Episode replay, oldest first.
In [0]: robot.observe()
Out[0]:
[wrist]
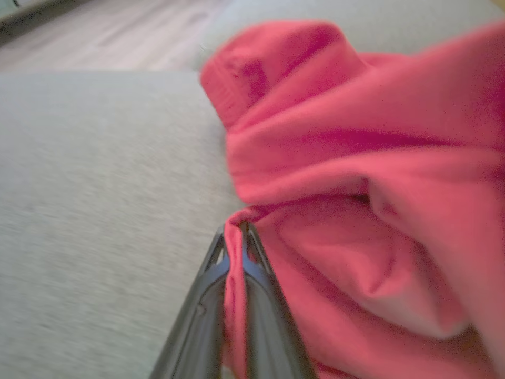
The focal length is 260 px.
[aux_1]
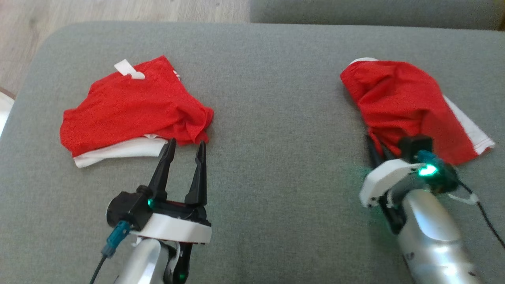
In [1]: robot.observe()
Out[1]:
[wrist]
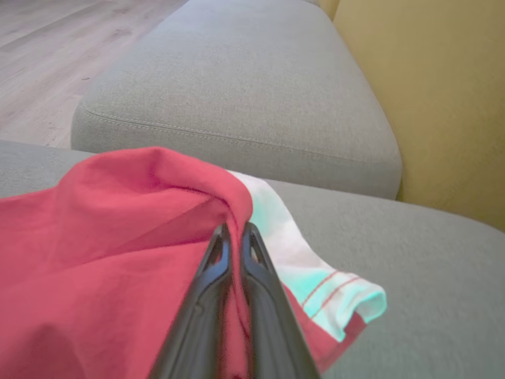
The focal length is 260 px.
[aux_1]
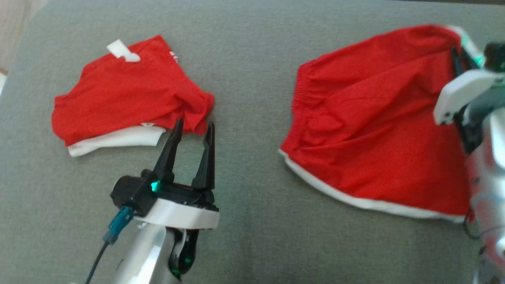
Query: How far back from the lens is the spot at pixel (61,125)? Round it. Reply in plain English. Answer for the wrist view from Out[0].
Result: I'd estimate 20 centimetres.
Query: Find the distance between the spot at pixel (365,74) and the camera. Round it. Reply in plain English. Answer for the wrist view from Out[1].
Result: The camera is 71 centimetres from the spot at pixel (365,74).
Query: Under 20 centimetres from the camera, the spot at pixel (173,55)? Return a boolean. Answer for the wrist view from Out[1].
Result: False
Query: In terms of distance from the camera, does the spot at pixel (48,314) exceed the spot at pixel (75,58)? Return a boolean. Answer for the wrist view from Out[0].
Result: False
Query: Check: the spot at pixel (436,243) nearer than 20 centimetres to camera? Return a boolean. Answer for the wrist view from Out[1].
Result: False
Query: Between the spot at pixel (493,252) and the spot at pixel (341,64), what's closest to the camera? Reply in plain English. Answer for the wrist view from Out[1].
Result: the spot at pixel (493,252)
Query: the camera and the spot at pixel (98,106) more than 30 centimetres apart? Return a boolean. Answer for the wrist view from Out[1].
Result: True
